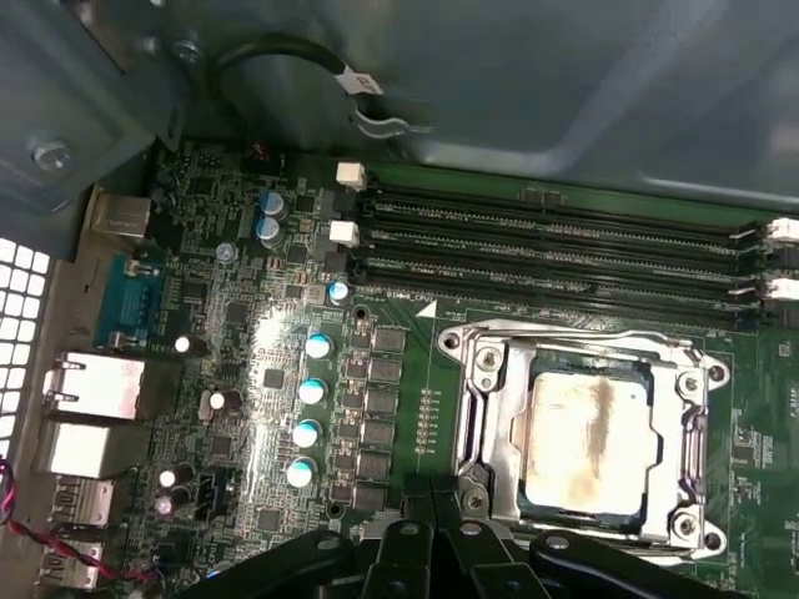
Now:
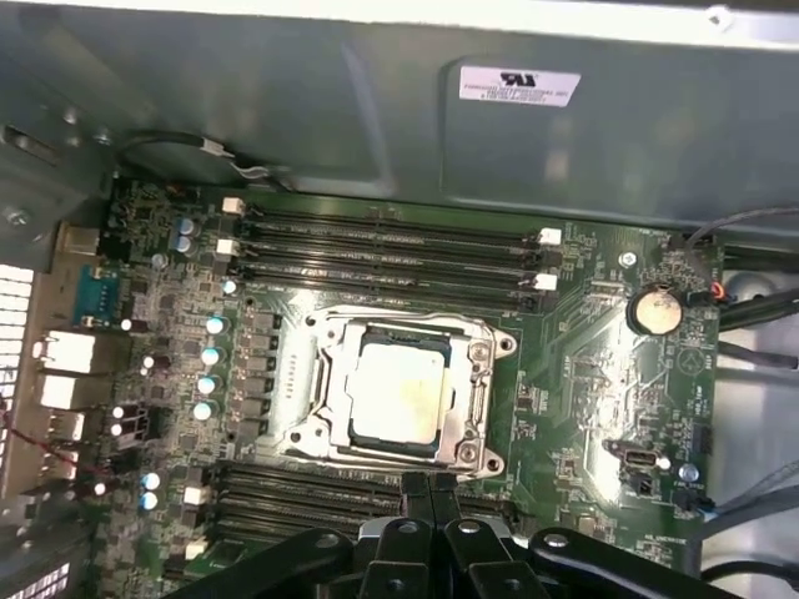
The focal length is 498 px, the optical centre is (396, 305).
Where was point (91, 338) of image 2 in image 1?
[139, 364]
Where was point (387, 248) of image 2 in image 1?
[553, 243]
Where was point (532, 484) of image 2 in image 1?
[762, 566]
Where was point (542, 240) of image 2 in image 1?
[776, 234]
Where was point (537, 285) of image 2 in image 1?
[775, 293]
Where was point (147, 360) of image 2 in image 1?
[214, 397]
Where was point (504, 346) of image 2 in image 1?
[713, 376]
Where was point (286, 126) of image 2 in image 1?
[513, 33]
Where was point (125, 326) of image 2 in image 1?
[181, 346]
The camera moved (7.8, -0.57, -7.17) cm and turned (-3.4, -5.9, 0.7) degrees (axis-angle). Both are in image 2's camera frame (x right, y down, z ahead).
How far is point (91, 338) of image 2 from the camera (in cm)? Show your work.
In image 1: (139, 364)
Lens distortion: small
Corrected for the turn = (139, 364) rotated by (3.4, 5.9, -0.7) degrees = (203, 335)
Shift in x = 203 − 91 = 112 px
Pixels from centre = 203 − 396 = -193 px
Depth = (focal length × move right − pixels from centre × move ahead) / shift = (498 × 7.8 − (-193) × (-7.17)) / 112 = (3884.4 − 1383.81) / 112 = 2500.59 / 112 = 22.3 cm
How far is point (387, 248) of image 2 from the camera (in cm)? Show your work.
In image 1: (553, 243)
Lens distortion: small
Corrected for the turn = (553, 243) rotated by (3.4, 5.9, -0.7) degrees = (612, 207)
Shift in x = 612 − 387 = 225 px
Pixels from centre = 612 − 396 = 216 px
Depth = (focal length × move right − pixels from centre × move ahead) / shift = (498 × 7.8 − 216 × (-7.17)) / 225 = (3884.4 − (-1548.72)) / 225 = 5433.12 / 225 = 24.1 cm
